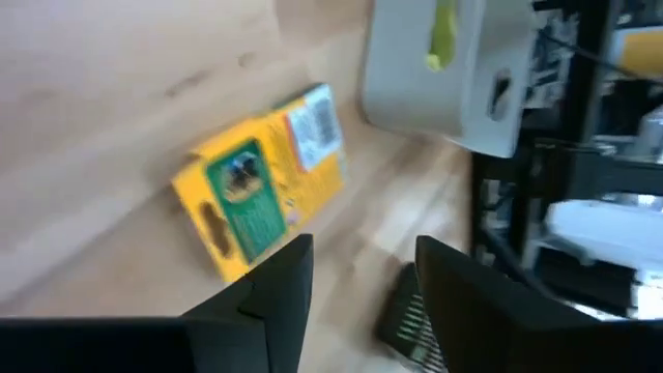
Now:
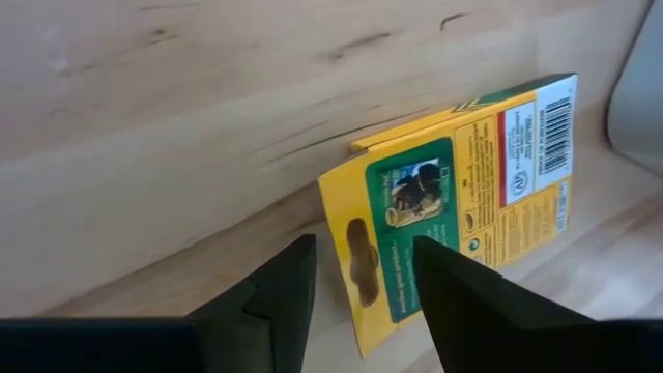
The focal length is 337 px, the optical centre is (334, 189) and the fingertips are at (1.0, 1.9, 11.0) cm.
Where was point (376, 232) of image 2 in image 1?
[222, 209]
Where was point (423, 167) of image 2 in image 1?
[242, 159]
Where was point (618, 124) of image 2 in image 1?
[370, 107]
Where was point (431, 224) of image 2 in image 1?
[257, 195]
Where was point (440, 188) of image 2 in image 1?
[257, 170]
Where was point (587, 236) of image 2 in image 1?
[369, 181]
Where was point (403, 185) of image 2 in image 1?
[232, 174]
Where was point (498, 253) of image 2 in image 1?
[310, 205]
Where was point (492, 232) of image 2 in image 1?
[300, 192]
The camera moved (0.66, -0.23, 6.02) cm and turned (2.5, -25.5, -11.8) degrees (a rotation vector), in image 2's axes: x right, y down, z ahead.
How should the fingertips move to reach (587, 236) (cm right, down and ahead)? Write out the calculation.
Match in image 1: (369, 181)
Lens distortion: too large to triangulate
Depth ≈ 19.0 cm
Right of the camera ≈ 14.5 cm
Down from the camera ≈ 2.7 cm
From the fingertips = (right, down, depth) − fingertips = (14.5, 2.7, 19.0) − (1.0, 1.9, 11.0) = (13.5, 0.8, 8.0) cm
Between the fingers? no
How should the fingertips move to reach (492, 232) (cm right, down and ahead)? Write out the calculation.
Match in image 1: (300, 192)
Lens distortion: small
With the camera's turn undone = (300, 192) rotated by (-2.5, 25.5, 11.8) degrees = (452, 216)
Disparity in x = 452 − 492 = -40 px
Pixels from centre = 452 − 334 = 118 px
Depth = (focal length × move right − pixels from centre × move ahead) / disparity = (337 × 0.66 − 118 × 6.02) / (-40) = (222.42 − 710.36) / (-40) = -487.94 / (-40) = 12.2 cm
Right of the camera = (x − centre x) × depth / focal length = (492 − 334) × 12.2 / 337 = 5.7 cm
Down from the camera = (y − centre y) × depth / focal length = (232 − 189) × 12.2 / 337 = 1.6 cm
From the fingertips = (right, down, depth) − fingertips = (5.7, 1.6, 12.2) − (1.0, 1.9, 11.0) = (4.7, -0.3, 1.2) cm
Between the fingers? maybe
